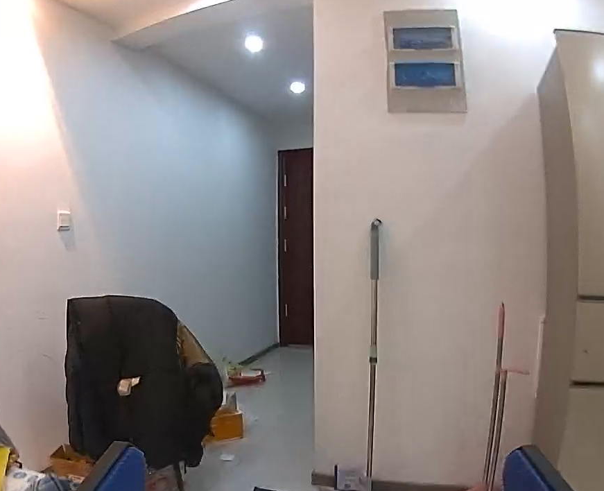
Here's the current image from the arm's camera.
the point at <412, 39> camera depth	1.64 m
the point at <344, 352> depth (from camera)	1.70 m
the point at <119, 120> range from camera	2.35 m
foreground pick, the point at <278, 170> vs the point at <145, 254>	the point at <145, 254>
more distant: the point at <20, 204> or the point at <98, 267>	the point at <98, 267>
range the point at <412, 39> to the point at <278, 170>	3.14 m
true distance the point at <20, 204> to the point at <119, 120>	0.89 m
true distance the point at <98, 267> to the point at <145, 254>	0.43 m
